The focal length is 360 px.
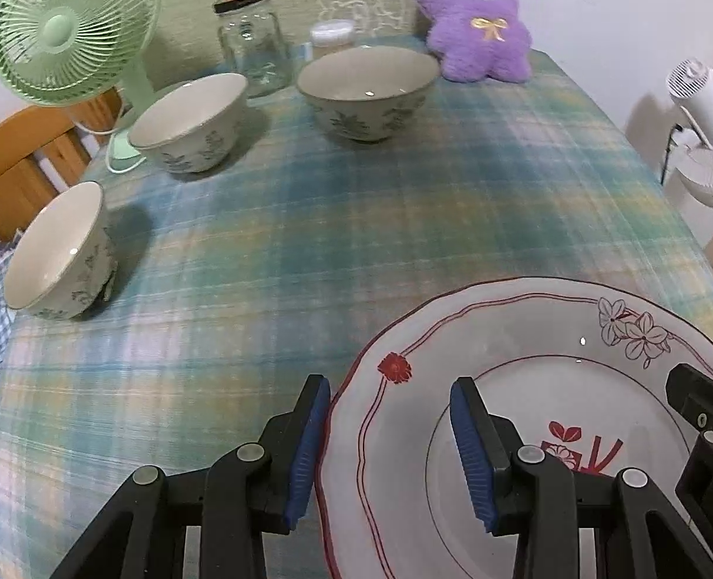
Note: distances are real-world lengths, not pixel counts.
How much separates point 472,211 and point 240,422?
215mm

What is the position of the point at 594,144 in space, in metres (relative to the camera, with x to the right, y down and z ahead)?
(0.242, -0.152, 0.293)

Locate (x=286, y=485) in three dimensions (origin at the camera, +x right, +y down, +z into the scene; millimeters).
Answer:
(-16, 42, 69)

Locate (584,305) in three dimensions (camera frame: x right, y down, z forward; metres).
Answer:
(0.099, 0.007, 0.136)

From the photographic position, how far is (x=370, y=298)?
8.94 inches

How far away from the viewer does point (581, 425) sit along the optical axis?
0.118m

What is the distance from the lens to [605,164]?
275 mm

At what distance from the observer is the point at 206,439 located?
0.190m

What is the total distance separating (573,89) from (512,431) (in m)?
0.476

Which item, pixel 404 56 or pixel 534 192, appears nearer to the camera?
pixel 534 192

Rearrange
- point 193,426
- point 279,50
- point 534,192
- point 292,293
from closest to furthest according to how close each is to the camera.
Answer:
point 193,426, point 292,293, point 534,192, point 279,50

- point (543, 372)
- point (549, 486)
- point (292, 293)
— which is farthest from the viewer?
point (292, 293)

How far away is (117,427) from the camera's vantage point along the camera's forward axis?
0.645 ft

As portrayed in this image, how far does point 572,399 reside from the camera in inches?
4.94

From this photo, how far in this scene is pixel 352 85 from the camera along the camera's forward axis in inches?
12.10

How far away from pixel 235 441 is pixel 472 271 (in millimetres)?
182

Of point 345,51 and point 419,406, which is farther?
point 345,51

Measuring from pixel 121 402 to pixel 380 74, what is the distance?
35.4cm

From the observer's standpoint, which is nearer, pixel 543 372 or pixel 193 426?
pixel 543 372

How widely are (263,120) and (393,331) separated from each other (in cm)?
33.3

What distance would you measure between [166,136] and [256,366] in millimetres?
264

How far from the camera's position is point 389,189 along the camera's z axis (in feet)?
0.911

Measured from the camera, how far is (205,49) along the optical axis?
442mm
